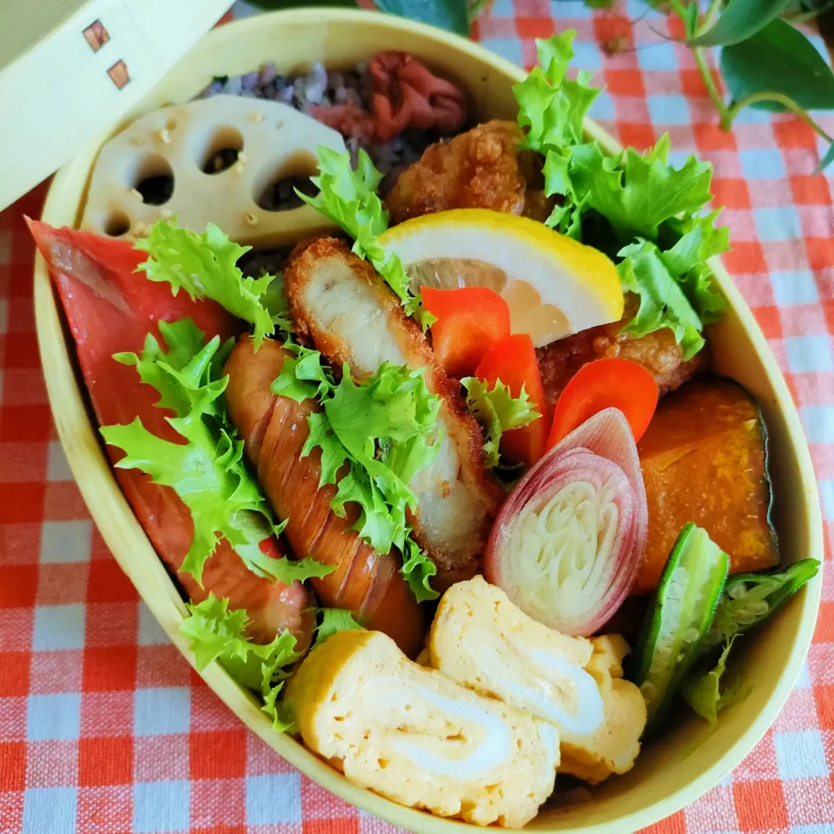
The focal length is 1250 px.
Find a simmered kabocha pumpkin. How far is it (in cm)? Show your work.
Position in the image: (707, 476)
Edges: (705, 379), (731, 572)
Apparent size = sqrt((731 - 705)**2 + (572 - 379)**2) = 195 px
Physical size ~ 3.9 cm
Depth = focal length * physical size / apparent size = 1250 * 3.9 / 195 = 25.0 cm
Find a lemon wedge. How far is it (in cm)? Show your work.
Position in the image: (512, 268)
Edges: (388, 229), (621, 306)
Apparent size = sqrt((621 - 388)**2 + (306 - 229)**2) = 245 px
Physical size ~ 4.9 cm
Depth = focal length * physical size / apparent size = 1250 * 4.9 / 245 = 25.0 cm
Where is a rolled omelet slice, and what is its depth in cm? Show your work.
Position in the image: (421, 734)
Edges: (296, 674), (549, 794)
Apparent size = sqrt((549 - 296)**2 + (794 - 674)**2) = 280 px
Physical size ~ 5.1 cm
Depth = focal length * physical size / apparent size = 1250 * 5.1 / 280 = 22.8 cm
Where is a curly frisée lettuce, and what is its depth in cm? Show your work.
Position in the image: (625, 202)
Edges: (533, 69), (708, 322)
Apparent size = sqrt((708 - 533)**2 + (322 - 69)**2) = 308 px
Physical size ~ 6.3 cm
Depth = focal length * physical size / apparent size = 1250 * 6.3 / 308 = 25.6 cm
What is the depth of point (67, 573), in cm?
26.7
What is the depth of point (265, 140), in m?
0.275
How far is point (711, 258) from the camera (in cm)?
26.7
